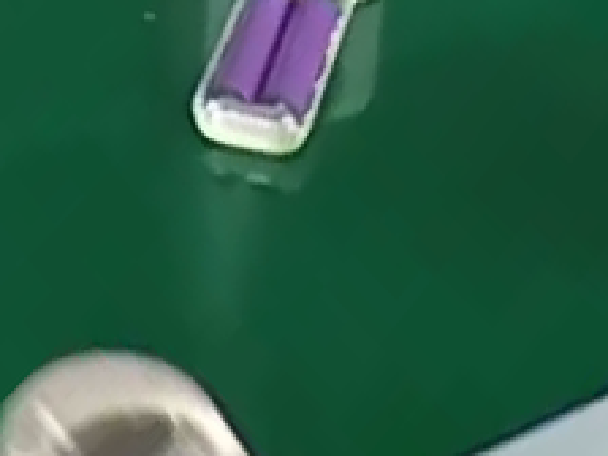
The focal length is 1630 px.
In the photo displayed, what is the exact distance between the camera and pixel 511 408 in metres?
0.72

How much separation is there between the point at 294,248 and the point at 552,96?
0.493 feet

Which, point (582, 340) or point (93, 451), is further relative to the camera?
point (582, 340)

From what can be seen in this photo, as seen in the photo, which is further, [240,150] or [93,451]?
[240,150]

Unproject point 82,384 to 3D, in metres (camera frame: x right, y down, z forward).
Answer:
(-0.054, 0.038, 0.398)

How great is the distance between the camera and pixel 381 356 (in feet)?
2.47

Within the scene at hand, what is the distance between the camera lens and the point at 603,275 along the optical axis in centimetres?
67.5

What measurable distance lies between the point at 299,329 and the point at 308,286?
2.4cm

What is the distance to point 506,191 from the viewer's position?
68.9cm

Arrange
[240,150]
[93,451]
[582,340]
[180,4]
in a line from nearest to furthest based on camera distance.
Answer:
[93,451] → [240,150] → [582,340] → [180,4]

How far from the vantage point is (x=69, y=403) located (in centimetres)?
39.5

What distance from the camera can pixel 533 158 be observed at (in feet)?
2.23

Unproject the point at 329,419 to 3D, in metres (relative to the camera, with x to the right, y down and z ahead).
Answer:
(0.012, 0.091, 0.778)

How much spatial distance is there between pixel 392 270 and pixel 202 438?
0.35 metres

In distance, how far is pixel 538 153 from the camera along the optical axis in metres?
0.68

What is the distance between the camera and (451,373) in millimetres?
736

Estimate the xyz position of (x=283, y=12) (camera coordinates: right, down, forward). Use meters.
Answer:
(-0.008, -0.082, 0.617)

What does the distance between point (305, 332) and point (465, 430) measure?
90mm

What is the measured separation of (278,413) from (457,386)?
99 mm

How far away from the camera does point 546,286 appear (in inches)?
27.25

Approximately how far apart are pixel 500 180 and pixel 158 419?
32.5 centimetres

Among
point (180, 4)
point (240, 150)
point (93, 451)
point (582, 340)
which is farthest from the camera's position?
point (180, 4)

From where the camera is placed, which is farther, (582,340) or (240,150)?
(582,340)
